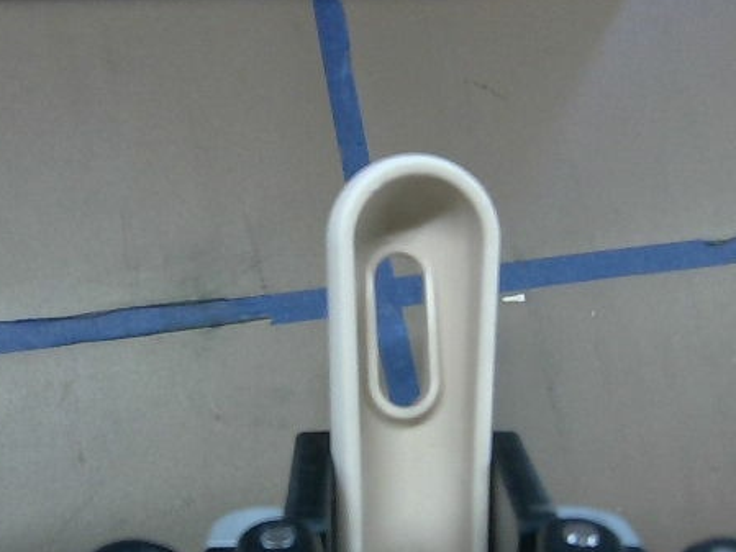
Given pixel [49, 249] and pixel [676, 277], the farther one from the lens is pixel [676, 277].
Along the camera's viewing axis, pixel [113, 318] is 231 millimeters out.
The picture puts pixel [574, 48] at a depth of 293 millimeters.
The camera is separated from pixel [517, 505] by 125 millimeters.
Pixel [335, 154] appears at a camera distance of 261 millimeters.
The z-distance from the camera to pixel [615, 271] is 267 millimeters.
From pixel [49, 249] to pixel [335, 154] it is 98 millimeters.
